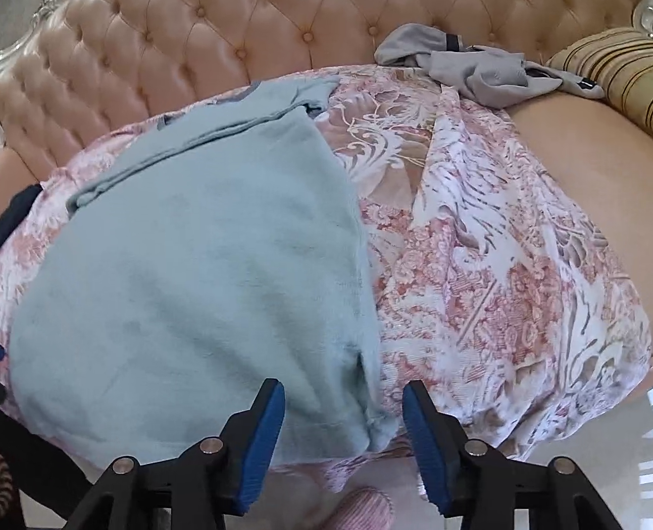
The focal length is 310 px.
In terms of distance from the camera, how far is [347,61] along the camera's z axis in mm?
554

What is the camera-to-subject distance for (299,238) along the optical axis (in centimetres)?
16.5

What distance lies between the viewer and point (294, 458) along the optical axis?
0.394 feet

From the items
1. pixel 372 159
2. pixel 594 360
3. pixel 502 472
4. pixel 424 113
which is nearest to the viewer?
pixel 502 472

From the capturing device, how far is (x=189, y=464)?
6.3 cm

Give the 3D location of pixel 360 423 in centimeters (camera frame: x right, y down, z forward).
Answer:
(1.4, 6.6, 11.8)

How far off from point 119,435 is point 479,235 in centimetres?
22.6

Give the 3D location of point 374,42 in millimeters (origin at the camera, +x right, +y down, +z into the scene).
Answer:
(89, -464, 520)

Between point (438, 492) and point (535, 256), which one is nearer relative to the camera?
point (438, 492)

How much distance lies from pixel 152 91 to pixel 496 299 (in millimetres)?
772

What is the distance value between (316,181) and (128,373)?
15.6cm

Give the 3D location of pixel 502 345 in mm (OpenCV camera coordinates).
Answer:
(85, 37, 131)

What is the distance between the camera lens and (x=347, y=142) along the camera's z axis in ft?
0.75

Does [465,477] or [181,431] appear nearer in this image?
[465,477]

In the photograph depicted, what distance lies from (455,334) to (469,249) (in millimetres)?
51

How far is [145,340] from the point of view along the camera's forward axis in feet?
0.48

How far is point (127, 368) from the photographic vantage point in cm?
13.9

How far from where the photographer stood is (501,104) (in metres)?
0.31

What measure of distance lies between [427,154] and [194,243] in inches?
6.45

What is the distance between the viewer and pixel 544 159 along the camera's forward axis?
0.24m

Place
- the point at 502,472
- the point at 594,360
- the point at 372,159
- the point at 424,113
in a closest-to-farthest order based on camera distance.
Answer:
1. the point at 502,472
2. the point at 594,360
3. the point at 372,159
4. the point at 424,113

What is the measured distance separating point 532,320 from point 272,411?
0.13 meters

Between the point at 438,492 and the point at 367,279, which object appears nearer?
the point at 438,492
